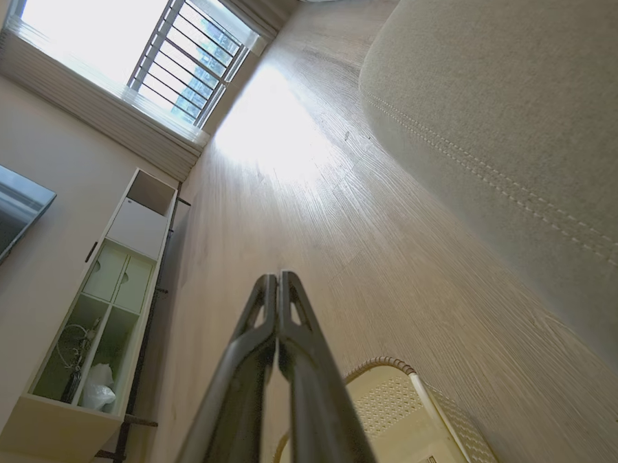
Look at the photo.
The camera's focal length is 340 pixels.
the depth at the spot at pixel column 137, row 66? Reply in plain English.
Looking through the camera, the spot at pixel column 137, row 66 is about 3.16 m away.
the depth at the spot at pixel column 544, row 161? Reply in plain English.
Looking through the camera, the spot at pixel column 544, row 161 is about 0.19 m away.
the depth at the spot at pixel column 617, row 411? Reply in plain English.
Looking through the camera, the spot at pixel column 617, row 411 is about 0.39 m away.
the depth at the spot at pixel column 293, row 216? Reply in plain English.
Looking through the camera, the spot at pixel column 293, row 216 is about 1.21 m away.
